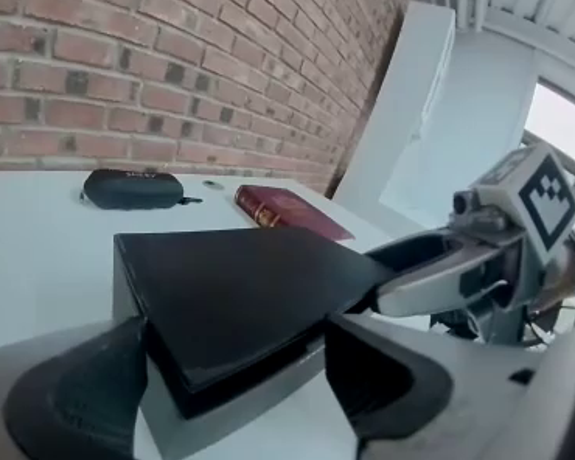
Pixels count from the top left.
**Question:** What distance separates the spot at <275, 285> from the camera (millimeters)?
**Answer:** 139 millimeters

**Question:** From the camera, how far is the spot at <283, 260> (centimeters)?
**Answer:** 16.2 centimeters

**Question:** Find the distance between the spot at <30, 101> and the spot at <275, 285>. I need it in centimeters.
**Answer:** 46.8 centimeters

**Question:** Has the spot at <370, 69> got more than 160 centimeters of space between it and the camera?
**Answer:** no

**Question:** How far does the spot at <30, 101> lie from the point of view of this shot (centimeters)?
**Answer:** 19.7 centimeters

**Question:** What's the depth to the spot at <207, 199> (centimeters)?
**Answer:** 46.9 centimeters

